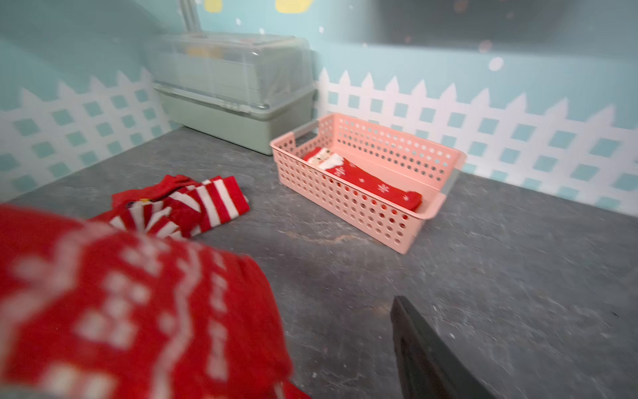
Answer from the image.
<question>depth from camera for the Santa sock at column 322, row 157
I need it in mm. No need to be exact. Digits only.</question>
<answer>499</answer>
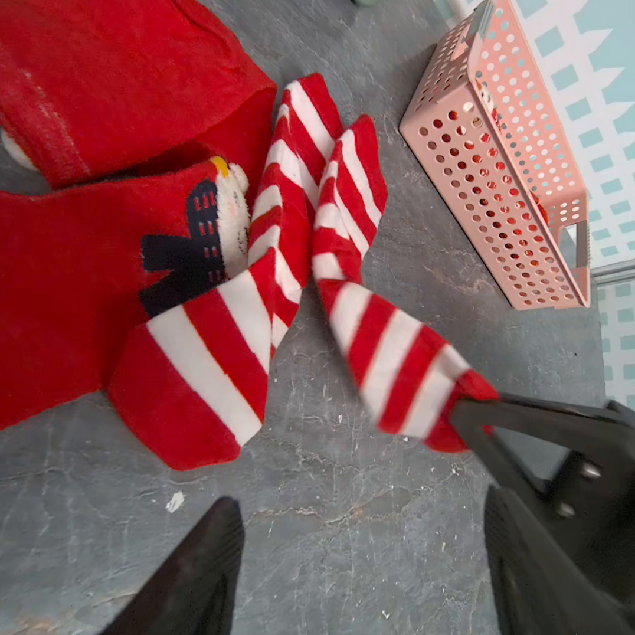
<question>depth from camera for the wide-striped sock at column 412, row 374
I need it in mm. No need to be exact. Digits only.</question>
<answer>222</answer>
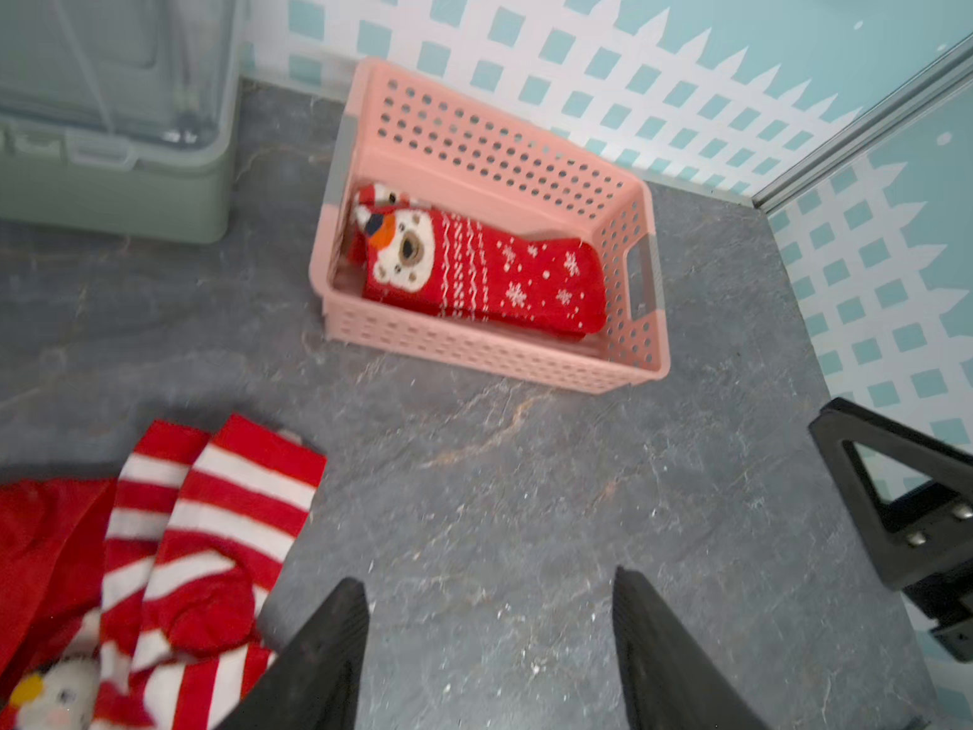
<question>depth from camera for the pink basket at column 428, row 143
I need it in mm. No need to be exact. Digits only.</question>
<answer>400</answer>
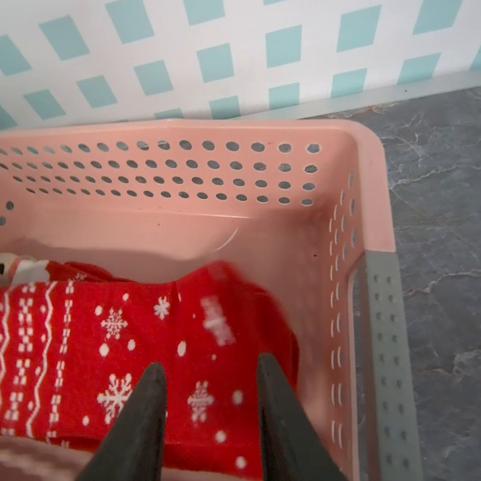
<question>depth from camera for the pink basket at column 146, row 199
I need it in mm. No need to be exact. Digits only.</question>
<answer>243</answer>
